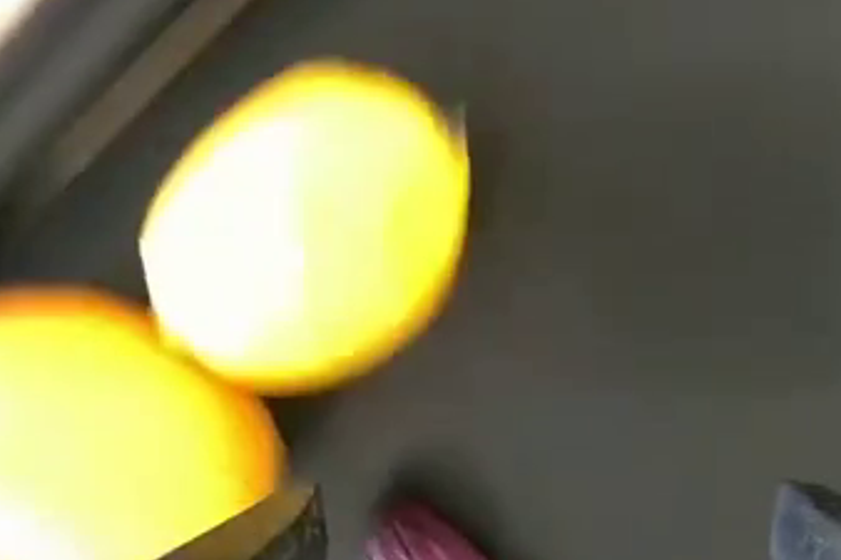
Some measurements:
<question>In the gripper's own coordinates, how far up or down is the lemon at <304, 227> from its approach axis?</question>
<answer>1.3 inches up</answer>
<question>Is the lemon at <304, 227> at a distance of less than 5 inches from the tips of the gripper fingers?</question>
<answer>Yes</answer>
